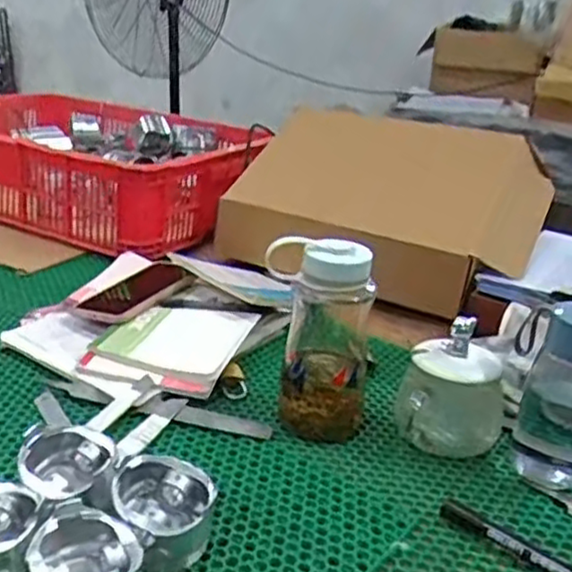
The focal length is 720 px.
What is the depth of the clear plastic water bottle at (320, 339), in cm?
66.1
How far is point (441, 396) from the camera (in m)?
0.616
